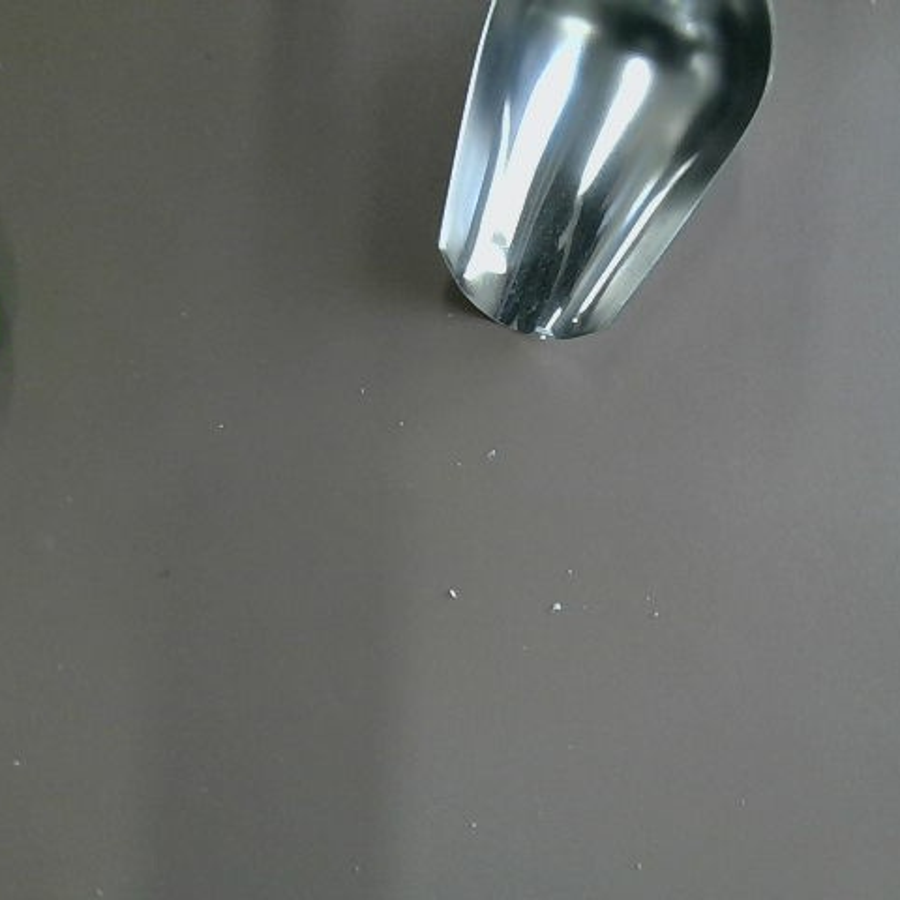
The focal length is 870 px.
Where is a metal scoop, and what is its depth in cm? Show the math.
Location: (600, 152)
Edges: (460, 129), (712, 180)
Size in pixels = sqrt((712 - 460)**2 + (180 - 129)**2) = 257 px
Physical size ~ 8.9 cm
Distance from the camera = focal length * physical size / size in pixels = 870 * 8.9 / 257 = 30.1 cm
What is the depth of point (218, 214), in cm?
32.3
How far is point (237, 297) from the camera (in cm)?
32.3
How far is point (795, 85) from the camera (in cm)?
33.2
